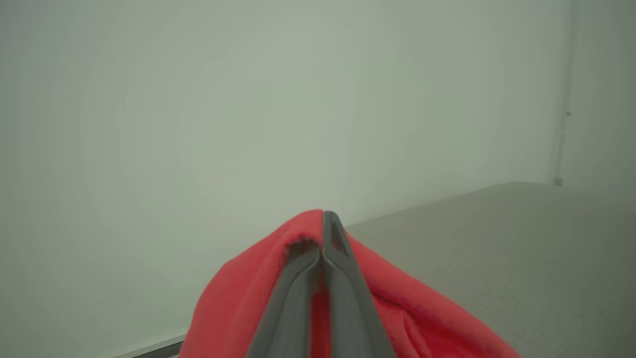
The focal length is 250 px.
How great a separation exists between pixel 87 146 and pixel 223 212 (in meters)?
0.360

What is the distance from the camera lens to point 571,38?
0.854m

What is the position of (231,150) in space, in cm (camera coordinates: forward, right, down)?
(69.5, -24.5, -13.3)

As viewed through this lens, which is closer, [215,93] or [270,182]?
[215,93]

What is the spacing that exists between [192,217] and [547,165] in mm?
1419

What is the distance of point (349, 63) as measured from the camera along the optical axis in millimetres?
719

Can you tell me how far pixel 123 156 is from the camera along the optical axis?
24.23 inches

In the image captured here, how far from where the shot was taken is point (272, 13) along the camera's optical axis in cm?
63.0

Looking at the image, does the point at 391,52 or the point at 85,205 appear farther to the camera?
the point at 391,52

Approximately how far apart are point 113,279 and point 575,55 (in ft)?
5.714

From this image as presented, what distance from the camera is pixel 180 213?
27.30 inches

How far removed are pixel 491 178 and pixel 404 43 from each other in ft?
2.048

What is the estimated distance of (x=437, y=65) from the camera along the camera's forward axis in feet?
2.574

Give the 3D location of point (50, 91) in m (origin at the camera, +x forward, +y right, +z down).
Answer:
(0.535, -0.619, -0.244)

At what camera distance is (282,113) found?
2.320 feet

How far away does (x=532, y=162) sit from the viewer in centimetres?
101.4

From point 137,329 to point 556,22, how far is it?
5.917ft

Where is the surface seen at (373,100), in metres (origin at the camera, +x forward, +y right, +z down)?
(0.771, 0.171, -0.305)

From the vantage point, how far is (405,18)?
2.362 feet

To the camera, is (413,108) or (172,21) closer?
(172,21)

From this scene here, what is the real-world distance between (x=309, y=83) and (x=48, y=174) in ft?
2.292
